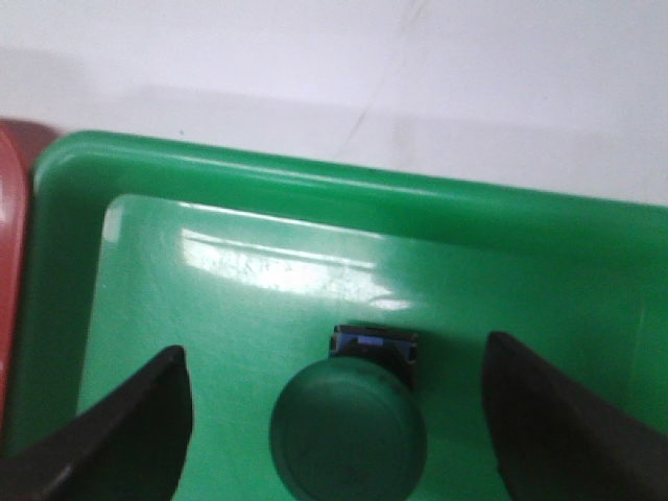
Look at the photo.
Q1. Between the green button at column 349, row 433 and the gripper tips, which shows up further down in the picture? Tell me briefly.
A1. The green button at column 349, row 433 is further down in the picture.

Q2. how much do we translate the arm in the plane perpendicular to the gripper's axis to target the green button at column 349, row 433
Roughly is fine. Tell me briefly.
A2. Move 1 millimeter to the right and 15 millimeters down.

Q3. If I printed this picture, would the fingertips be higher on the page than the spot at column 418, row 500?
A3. Yes.

